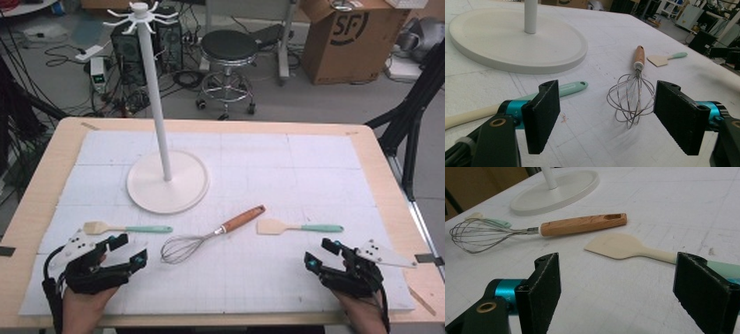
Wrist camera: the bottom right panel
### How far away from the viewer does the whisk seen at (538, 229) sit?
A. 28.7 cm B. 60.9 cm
A

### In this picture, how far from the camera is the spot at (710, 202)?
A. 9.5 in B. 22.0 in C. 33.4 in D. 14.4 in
A

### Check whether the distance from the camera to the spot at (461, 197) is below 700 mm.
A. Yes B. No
B

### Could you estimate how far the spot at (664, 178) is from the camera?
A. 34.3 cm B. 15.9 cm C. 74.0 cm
A

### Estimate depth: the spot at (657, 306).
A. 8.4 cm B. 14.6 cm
B

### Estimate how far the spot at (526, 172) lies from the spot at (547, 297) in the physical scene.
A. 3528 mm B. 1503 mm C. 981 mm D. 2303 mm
D

